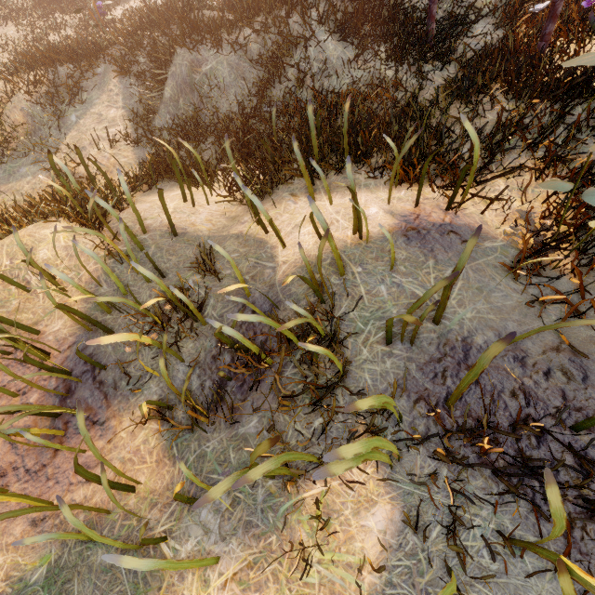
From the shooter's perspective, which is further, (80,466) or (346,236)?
(346,236)

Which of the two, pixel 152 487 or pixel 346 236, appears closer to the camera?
pixel 152 487

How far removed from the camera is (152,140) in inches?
278

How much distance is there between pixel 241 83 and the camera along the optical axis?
682 cm

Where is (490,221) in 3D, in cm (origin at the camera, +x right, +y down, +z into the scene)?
(234, -92, 361)

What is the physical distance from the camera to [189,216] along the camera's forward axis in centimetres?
502

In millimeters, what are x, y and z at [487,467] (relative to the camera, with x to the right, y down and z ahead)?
(1189, 1061, 1860)

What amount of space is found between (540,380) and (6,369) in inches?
182

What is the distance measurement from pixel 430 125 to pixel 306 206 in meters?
2.37

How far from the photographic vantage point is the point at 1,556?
8.26 feet

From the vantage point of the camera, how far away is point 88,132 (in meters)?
7.21

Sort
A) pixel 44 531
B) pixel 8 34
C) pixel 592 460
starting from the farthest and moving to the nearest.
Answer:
pixel 8 34
pixel 44 531
pixel 592 460

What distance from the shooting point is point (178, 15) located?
6.96m

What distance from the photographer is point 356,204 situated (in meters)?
3.18

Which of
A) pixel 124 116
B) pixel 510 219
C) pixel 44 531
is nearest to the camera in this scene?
pixel 44 531

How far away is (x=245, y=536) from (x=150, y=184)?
6.48 m

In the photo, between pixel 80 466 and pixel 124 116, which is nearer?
pixel 80 466

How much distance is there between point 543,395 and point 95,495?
154 inches

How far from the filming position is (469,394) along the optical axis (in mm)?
2398

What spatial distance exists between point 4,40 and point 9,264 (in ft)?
38.7

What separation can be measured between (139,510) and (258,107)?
7160 millimetres

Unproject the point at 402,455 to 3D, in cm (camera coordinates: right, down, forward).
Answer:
(80, 120, 226)

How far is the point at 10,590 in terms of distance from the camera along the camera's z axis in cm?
236
